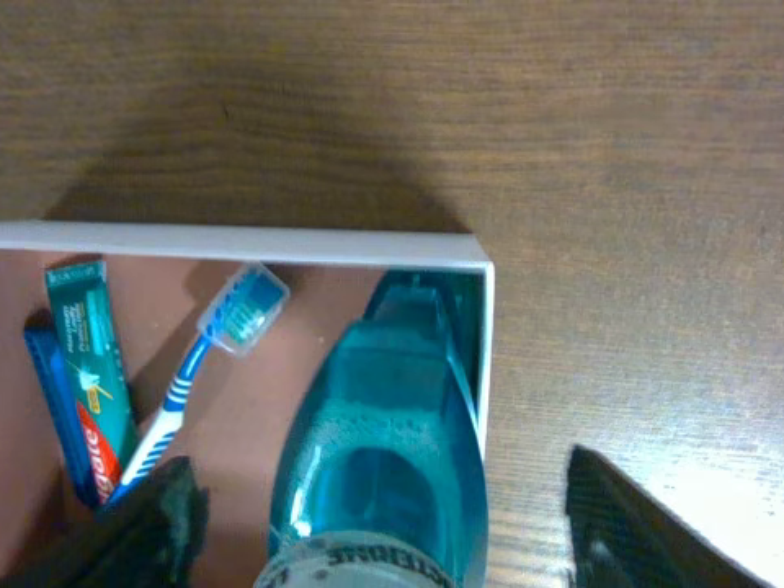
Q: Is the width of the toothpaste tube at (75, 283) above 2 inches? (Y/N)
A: N.
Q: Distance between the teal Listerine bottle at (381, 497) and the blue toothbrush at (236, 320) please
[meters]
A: 0.143 meters.
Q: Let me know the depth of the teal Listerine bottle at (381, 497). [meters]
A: 0.079 meters.
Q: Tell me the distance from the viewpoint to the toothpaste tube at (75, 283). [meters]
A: 0.227 meters.
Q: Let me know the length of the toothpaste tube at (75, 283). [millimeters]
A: 97 millimeters.
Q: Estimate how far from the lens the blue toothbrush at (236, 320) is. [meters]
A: 0.210 meters.
